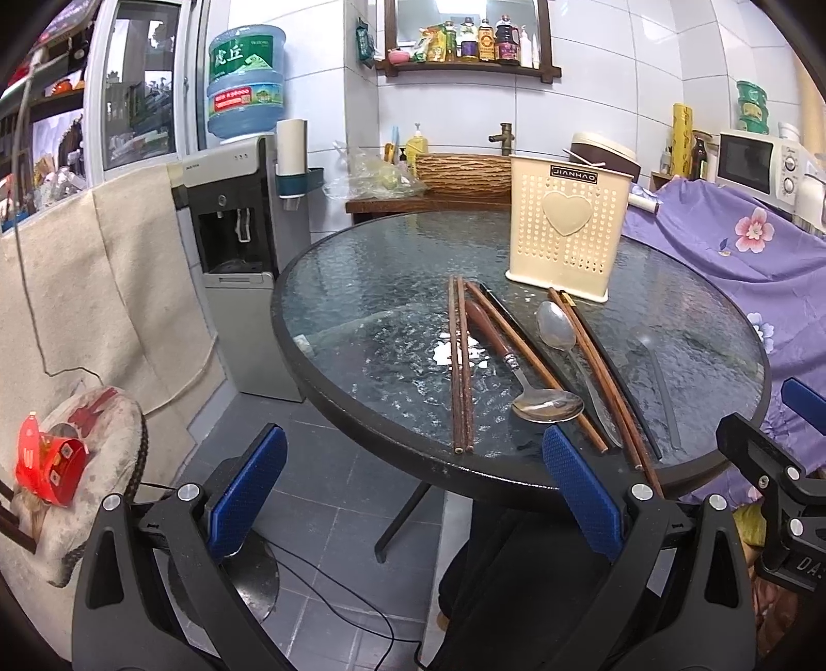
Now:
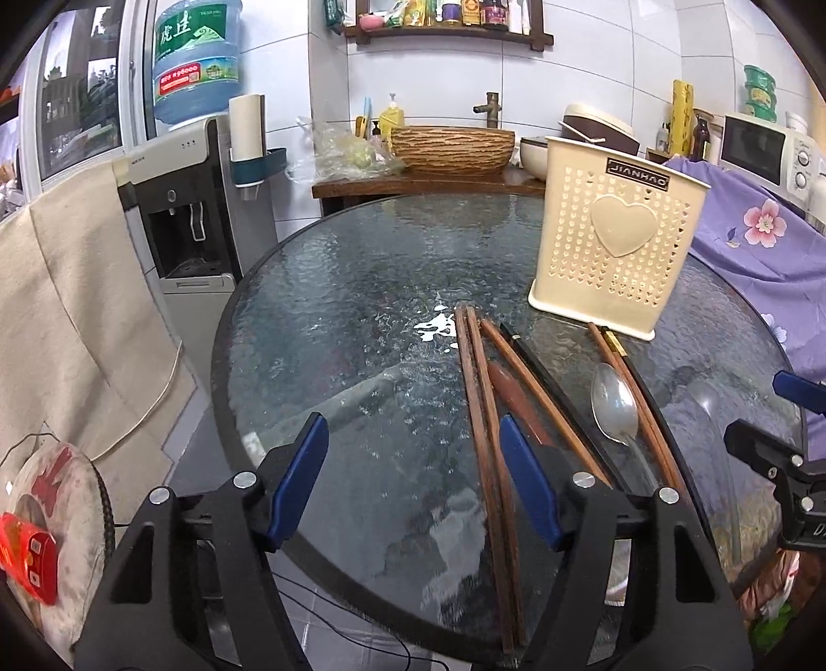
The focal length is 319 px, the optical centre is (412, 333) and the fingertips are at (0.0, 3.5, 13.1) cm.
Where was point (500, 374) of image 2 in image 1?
[472, 306]
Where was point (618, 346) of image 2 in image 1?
[569, 300]
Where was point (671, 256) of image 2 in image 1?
[607, 231]
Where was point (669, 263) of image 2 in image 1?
[607, 237]
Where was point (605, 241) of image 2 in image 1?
[555, 224]
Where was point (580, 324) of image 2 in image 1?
[543, 290]
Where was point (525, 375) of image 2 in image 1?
[491, 309]
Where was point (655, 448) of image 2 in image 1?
[589, 357]
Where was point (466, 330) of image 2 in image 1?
[454, 286]
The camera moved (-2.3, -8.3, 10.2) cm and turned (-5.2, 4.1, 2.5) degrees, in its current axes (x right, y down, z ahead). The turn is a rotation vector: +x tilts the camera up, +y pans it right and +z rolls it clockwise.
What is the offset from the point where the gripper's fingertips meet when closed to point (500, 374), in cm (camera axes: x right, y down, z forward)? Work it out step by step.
Same point in image 1: (472, 306)
Lens distortion: small
Corrected for the turn = (472, 306) rotated by (5.2, -4.1, -2.5) degrees = (447, 275)
Parallax in y = 275 - 374 = -99 px
Pixels from centre = 275 - 333 = -58 px
Depth = (focal length · move down - pixels from centre · move ahead) / parallax = (319 · (-8.3) - (-58) · 10.2) / (-99) = (-2647.7 - (-591.6)) / (-99) = -2056.1 / (-99) = 20.8 cm
Right of the camera ≈ 5.9 cm
Down from the camera ≈ 2.8 cm
Offset = (right, down, depth) - fingertips = (5.9, 2.8, 20.8) - (0.0, 3.5, 13.1) = (5.9, -0.7, 7.7) cm
Is that point where the fingertips would close? no
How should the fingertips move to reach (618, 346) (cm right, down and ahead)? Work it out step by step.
Same point in image 1: (569, 300)
Lens distortion: too large to triangulate
Depth ≈ 22.8 cm
Right of the camera ≈ 17.3 cm
Down from the camera ≈ 1.1 cm
Offset = (right, down, depth) - fingertips = (17.3, 1.1, 22.8) - (0.0, 3.5, 13.1) = (17.3, -2.4, 9.7) cm
Is that point where the fingertips would close? no
